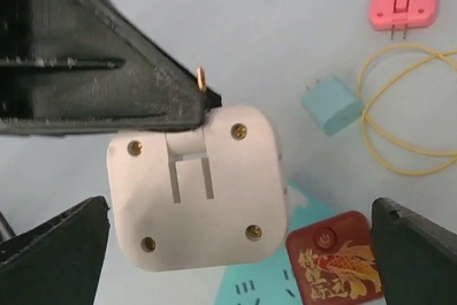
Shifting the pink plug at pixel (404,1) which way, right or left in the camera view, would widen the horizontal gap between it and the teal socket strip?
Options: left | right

right

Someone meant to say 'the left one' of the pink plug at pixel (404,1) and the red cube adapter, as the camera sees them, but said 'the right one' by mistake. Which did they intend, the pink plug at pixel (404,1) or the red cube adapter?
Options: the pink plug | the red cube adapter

the red cube adapter

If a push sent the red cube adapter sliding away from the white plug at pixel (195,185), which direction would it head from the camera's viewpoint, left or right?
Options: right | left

right

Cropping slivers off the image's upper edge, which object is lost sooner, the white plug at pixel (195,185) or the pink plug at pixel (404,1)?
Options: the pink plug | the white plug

the pink plug

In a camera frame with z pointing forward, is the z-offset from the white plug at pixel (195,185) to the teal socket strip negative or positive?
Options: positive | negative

positive

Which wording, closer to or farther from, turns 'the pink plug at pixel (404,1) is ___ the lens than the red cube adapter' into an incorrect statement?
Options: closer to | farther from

closer to

